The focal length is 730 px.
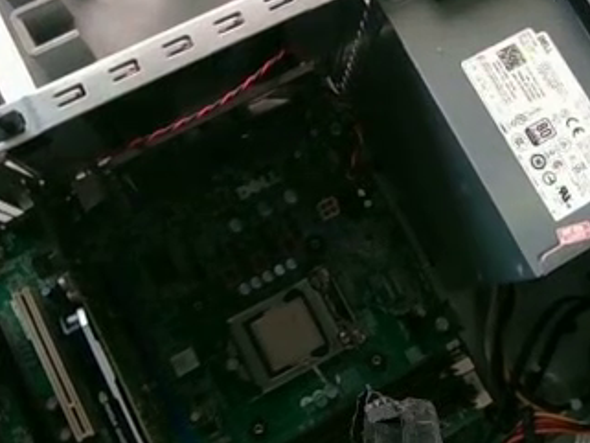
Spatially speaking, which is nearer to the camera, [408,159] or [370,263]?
[408,159]

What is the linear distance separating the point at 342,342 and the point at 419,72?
180mm

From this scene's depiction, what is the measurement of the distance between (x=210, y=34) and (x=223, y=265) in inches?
6.91

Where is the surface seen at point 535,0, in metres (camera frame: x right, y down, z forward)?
(0.107, -0.097, 0.306)

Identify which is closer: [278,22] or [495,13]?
[278,22]

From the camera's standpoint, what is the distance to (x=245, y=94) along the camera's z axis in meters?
0.292

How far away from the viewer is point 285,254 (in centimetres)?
42.9

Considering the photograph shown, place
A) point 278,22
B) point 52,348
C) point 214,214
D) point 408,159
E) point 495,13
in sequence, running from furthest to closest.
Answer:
point 214,214 → point 52,348 → point 408,159 → point 495,13 → point 278,22

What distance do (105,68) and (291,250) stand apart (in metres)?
0.179

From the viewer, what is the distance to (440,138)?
0.317 meters

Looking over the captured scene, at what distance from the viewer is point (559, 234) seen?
0.293 metres

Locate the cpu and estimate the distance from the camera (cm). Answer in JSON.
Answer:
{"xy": [287, 333], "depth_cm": 41.7}

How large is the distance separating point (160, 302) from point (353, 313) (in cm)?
10.9

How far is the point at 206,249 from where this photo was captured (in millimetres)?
429

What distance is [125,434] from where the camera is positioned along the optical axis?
0.345 meters

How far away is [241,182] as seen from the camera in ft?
1.425

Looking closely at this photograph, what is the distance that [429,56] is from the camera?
30.1 centimetres

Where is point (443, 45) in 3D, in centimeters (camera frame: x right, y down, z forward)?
(6.4, -7.5, 30.2)
